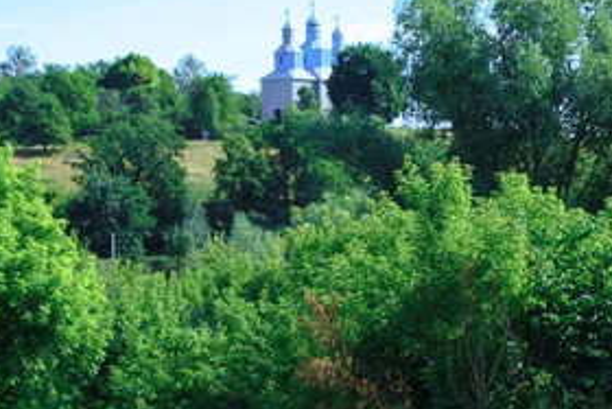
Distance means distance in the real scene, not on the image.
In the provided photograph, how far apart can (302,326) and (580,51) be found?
1063 inches

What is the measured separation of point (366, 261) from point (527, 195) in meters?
3.27

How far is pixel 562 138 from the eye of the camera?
50792 mm

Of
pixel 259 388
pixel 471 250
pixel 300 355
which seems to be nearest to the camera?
pixel 471 250

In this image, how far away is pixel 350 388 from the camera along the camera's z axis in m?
24.4

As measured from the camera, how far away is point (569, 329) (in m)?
22.9

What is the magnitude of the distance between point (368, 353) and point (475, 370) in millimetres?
2604

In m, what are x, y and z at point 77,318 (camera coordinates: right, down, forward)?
(-5.55, 2.77, 31.09)

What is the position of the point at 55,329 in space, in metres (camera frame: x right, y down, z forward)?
(-5.99, 2.99, 30.59)

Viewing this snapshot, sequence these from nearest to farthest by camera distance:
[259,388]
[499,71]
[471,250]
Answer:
[471,250] < [259,388] < [499,71]

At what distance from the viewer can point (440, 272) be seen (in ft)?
74.8

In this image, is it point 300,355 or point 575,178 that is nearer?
point 300,355

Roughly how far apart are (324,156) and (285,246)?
1365 centimetres

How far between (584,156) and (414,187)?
95.9 ft

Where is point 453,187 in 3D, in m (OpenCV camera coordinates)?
(2.67, -0.33, 23.77)

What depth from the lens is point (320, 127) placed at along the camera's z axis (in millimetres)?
54959

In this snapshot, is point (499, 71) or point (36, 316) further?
point (499, 71)

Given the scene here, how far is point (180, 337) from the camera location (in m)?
38.1

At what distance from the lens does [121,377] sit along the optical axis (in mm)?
39924

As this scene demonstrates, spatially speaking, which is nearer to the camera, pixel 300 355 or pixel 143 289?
pixel 300 355

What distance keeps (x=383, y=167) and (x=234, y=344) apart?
22.0 metres

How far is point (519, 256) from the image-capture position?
22.2 meters

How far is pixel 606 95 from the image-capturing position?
161 ft
